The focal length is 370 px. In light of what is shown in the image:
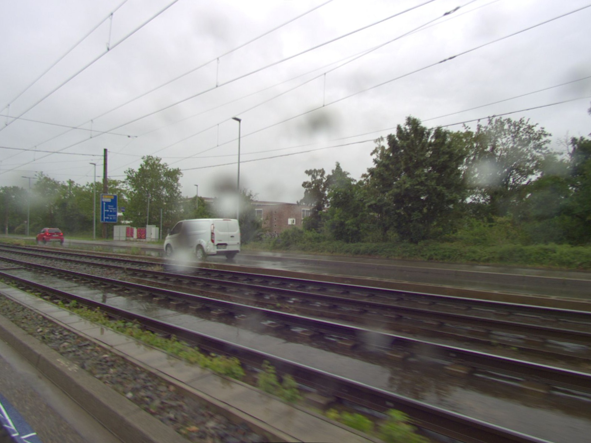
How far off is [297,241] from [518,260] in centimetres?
1149

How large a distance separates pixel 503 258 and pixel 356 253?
6430 millimetres

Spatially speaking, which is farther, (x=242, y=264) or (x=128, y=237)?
(x=128, y=237)

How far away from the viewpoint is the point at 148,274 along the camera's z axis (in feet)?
37.7

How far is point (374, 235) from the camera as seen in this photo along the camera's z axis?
94.1 feet

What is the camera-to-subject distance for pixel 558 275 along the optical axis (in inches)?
507

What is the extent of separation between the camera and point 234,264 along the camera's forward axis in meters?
14.3

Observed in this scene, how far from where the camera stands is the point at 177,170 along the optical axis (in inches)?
2524

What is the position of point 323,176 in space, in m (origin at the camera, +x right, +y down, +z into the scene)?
(3.57, -5.64, 47.24)

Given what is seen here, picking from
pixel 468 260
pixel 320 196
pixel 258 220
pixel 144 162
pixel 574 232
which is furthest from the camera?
pixel 144 162

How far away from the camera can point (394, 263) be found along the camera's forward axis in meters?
17.1

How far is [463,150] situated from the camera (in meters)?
17.0

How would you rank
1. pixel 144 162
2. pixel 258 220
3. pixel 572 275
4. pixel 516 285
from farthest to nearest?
pixel 144 162 → pixel 258 220 → pixel 516 285 → pixel 572 275

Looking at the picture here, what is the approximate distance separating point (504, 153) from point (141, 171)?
169 ft

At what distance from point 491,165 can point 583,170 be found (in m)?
18.3

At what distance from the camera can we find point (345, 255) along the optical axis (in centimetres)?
1853

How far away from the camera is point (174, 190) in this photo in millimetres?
64389

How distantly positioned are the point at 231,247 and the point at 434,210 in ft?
30.5

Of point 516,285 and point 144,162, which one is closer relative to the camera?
point 516,285

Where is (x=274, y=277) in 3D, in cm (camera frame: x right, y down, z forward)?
(-59, 149, 1014)

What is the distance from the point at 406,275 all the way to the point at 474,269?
2.93 m

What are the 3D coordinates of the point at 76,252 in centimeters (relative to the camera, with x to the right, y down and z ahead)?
(-1383, 191, 2305)

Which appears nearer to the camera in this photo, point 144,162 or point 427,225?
point 427,225
